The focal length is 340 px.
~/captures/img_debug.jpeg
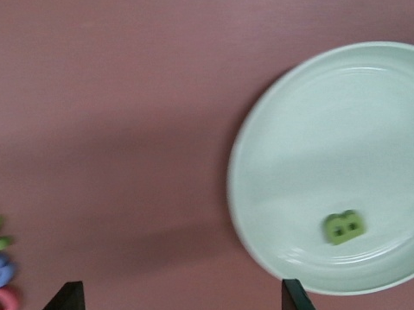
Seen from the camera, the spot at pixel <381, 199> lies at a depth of 0.275 m.
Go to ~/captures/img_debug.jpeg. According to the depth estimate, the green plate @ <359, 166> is 0.269 m from the camera.
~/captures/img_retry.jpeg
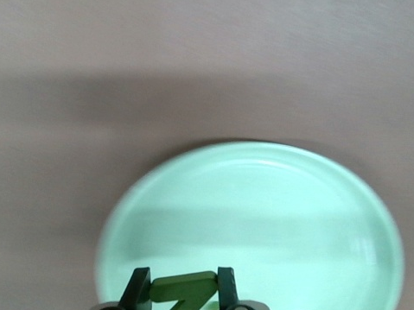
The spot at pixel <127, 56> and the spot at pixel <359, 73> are 0.142 m apart.
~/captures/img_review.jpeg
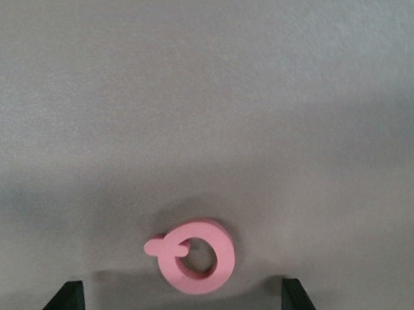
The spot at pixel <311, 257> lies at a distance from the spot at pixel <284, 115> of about 0.064 m.
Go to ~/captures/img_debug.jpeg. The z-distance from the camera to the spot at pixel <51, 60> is 0.247 m.
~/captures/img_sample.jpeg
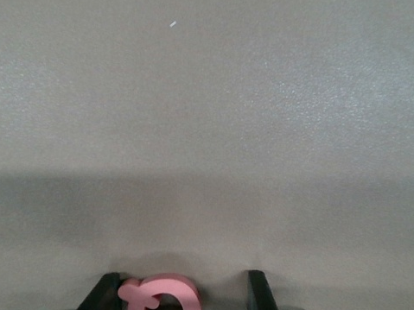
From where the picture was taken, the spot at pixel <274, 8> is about 0.150 m away.
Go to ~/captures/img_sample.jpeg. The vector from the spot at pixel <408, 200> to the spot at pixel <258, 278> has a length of 0.077 m.
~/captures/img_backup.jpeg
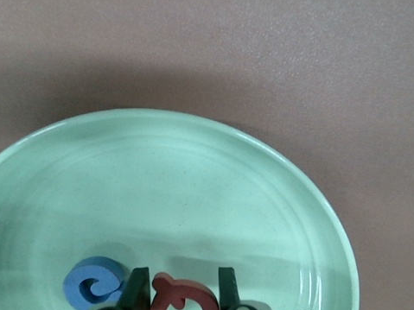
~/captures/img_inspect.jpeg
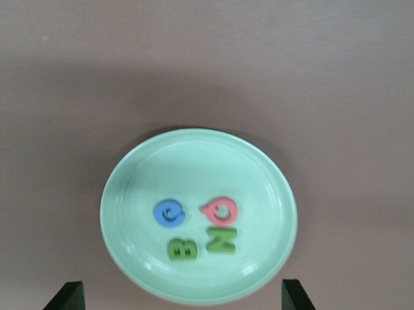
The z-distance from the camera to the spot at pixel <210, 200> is 0.352 m.
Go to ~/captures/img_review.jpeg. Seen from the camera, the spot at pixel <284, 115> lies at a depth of 0.142 m.
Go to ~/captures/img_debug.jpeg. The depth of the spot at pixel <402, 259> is 0.277 m.
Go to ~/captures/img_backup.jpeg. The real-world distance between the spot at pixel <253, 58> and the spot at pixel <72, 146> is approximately 0.090 m.
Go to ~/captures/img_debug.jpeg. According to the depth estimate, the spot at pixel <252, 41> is 0.248 m from the camera.
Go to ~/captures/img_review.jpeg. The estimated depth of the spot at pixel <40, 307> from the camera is 0.156 m.
